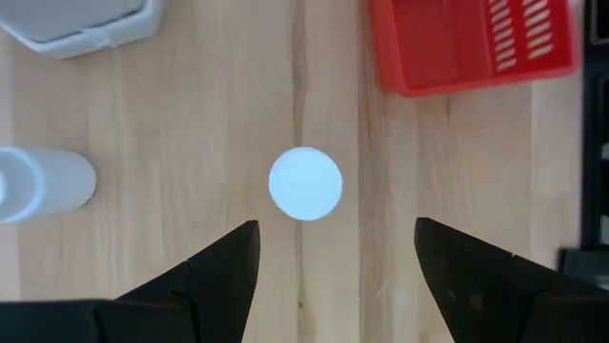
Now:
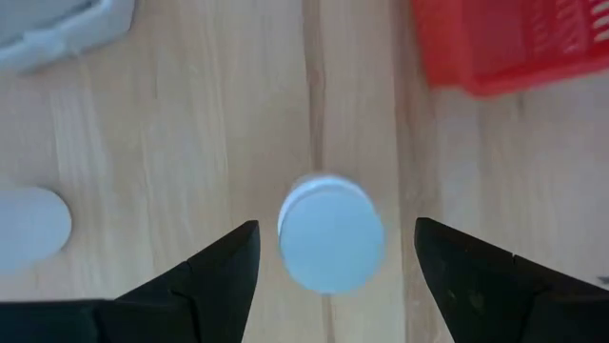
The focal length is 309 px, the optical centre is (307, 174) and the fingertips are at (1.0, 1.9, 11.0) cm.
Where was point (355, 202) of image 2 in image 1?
[326, 166]
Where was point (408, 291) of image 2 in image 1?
[363, 248]
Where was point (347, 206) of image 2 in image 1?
[321, 170]
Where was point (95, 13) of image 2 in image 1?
[137, 19]
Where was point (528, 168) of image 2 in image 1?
[454, 161]
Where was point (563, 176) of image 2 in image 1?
[479, 169]
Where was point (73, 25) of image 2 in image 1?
[120, 26]
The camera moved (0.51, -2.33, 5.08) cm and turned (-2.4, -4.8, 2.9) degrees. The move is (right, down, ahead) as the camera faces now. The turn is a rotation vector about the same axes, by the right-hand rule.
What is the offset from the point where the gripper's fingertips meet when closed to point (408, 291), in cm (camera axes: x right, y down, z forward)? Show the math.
Match in image 1: (363, 248)
Lens distortion: small
With the camera's turn undone = (363, 248) rotated by (2.4, 4.8, -2.9) degrees = (393, 232)
Parallax in y = 232 - 291 = -59 px
Pixels from centre = 232 - 174 = 58 px
Depth = (focal length * move down - pixels from centre * move ahead) / parallax = (309 * (-2.33) - 58 * 5.08) / (-59) = (-719.97 - 294.64) / (-59) = -1014.61 / (-59) = 17.2 cm
Right of the camera = (x - centre x) * depth / focal length = (408 - 307) * 17.2 / 309 = 5.6 cm
Down from the camera = (y - centre y) * depth / focal length = (291 - 174) * 17.2 / 309 = 6.5 cm
From the fingertips = (right, down, depth) - fingertips = (5.6, 6.5, 17.2) - (1.0, 1.9, 11.0) = (4.6, 4.6, 6.2) cm
Between the fingers? no
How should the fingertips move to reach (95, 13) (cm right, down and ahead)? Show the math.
Match in image 1: (137, 19)
Lens distortion: small
With the camera's turn undone = (137, 19) rotated by (2.4, 4.8, -2.9) degrees = (159, 18)
Parallax in x = 159 - 95 = 64 px
Pixels from centre = 159 - 307 = -148 px
Depth = (focal length * move right - pixels from centre * move ahead) / parallax = (309 * 0.51 - (-148) * 5.08) / 64 = (157.59 - (-751.84)) / 64 = 909.43 / 64 = 14.2 cm
Right of the camera ≈ -9.9 cm
Down from the camera ≈ -7.5 cm
From the fingertips = (right, down, depth) - fingertips = (-9.9, -7.5, 14.2) - (1.0, 1.9, 11.0) = (-10.9, -9.4, 3.2) cm
Between the fingers? no
